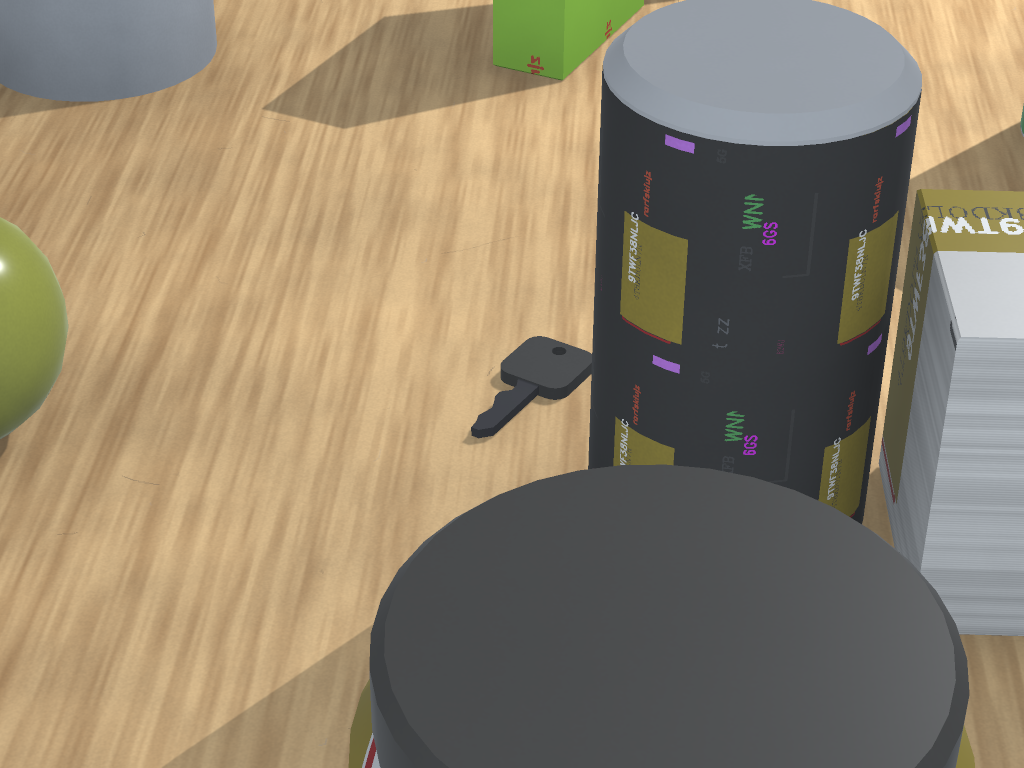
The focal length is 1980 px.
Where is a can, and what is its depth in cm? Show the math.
Location: (749, 241)
Endpoints: (597, 229), (896, 270)
Size in the image = sqrt((896 - 597)^2 + (270 - 229)^2) = 302 px
True size ≈ 6.4 cm
Depth = focal length * true size / size in the image = 1980 * 6.4 / 302 = 42.0 cm
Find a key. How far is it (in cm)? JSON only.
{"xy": [533, 378], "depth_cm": 51.9}
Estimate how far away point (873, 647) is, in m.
0.259
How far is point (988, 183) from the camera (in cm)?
61.6
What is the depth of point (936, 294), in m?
0.422
